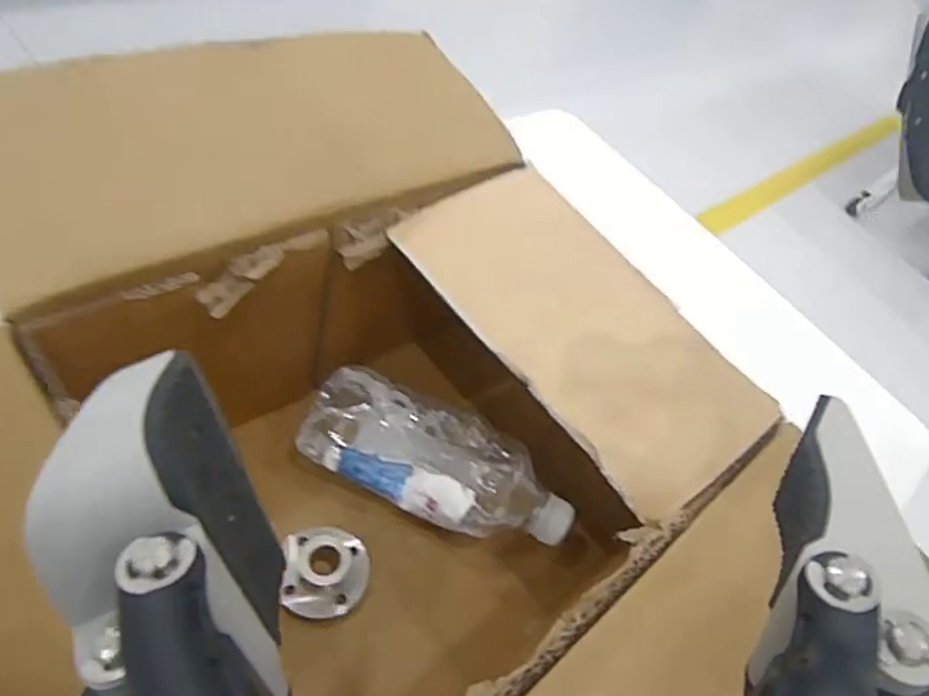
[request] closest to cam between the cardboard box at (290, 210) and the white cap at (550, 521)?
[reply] The cardboard box
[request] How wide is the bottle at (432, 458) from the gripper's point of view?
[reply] 0.077 m
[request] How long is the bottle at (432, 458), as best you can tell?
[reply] 0.182 m
